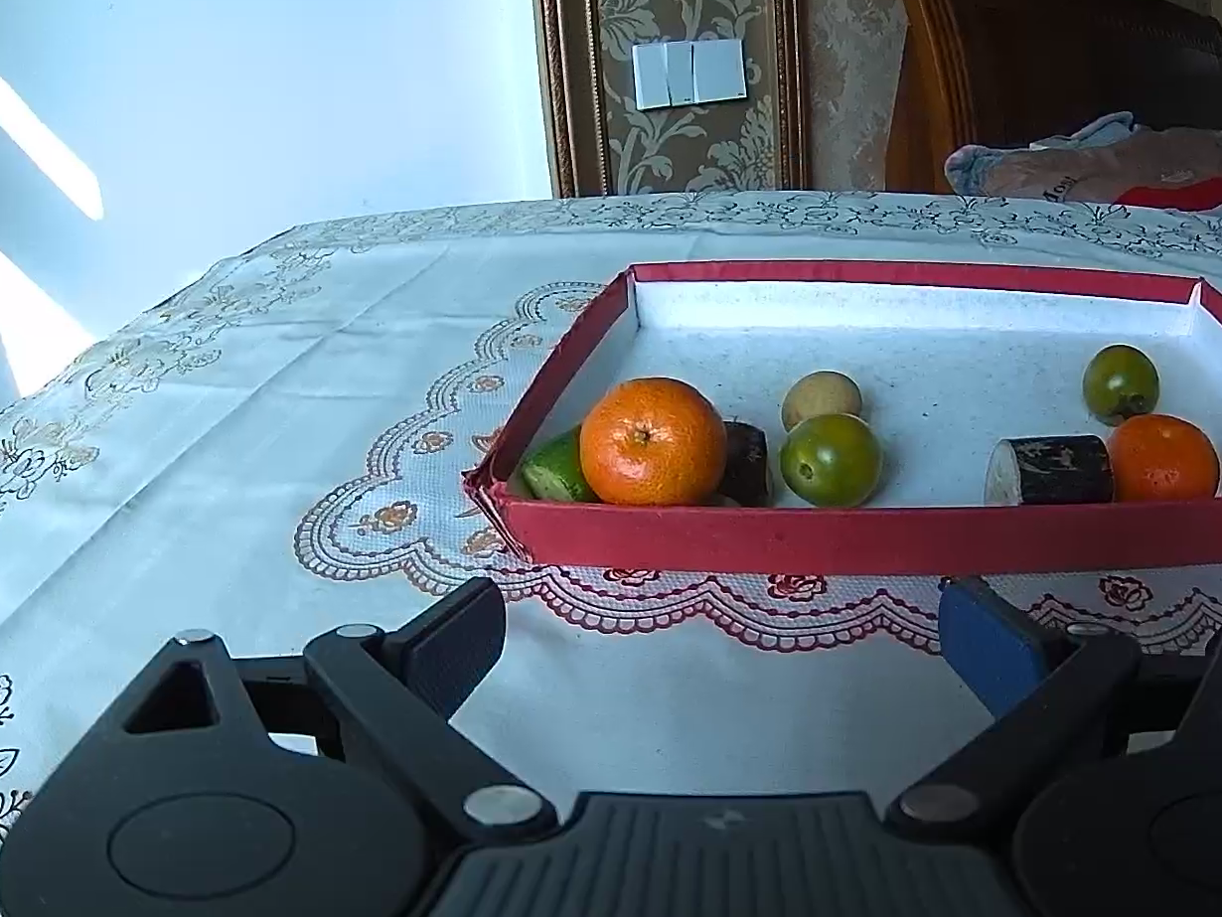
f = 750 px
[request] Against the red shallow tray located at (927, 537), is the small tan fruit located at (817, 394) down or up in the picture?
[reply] up
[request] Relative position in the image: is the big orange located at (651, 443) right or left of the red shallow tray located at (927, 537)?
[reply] left
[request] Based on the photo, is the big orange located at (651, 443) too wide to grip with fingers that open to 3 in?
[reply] No.
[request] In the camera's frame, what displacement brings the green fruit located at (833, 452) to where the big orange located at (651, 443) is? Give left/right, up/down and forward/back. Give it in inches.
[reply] 2.2 left, then 0.2 up, then 1.2 back
